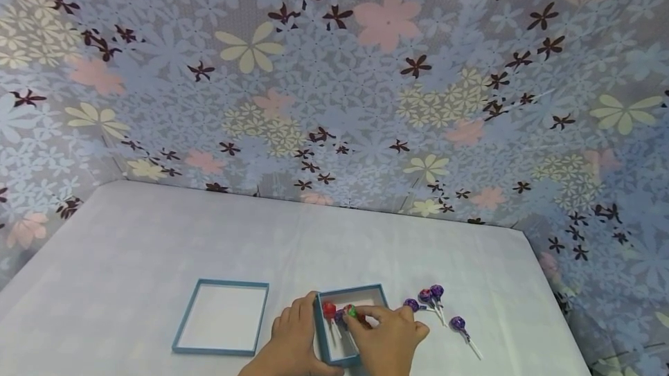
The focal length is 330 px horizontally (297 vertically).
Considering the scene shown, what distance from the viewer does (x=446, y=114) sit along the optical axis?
0.57 meters

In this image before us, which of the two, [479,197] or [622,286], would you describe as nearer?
[622,286]

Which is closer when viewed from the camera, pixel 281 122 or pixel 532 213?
pixel 281 122

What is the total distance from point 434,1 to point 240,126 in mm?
393

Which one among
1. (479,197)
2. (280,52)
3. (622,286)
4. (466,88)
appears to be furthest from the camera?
(479,197)

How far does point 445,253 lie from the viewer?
0.76m

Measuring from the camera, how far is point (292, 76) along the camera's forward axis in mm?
511

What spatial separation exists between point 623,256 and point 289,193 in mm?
686

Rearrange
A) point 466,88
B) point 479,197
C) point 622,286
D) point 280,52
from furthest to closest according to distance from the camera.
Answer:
point 479,197, point 622,286, point 466,88, point 280,52

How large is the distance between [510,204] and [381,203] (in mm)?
307

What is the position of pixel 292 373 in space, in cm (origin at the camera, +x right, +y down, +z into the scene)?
(-5.8, 28.9, 50.5)

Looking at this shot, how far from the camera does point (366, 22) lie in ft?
1.41

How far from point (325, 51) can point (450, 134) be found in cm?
28.9

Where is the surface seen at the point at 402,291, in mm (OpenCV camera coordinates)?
(139, 230, 687)

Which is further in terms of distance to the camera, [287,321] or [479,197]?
[479,197]

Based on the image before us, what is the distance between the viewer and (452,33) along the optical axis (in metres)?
0.43

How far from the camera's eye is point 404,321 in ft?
1.66

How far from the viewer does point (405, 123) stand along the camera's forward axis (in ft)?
1.92

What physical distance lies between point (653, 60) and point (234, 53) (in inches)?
25.06

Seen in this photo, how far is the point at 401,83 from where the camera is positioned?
50.5 cm

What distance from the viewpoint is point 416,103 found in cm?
54.5

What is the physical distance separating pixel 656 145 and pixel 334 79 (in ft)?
1.76

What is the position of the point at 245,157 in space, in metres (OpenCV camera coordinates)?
(-0.179, -0.069, 0.692)
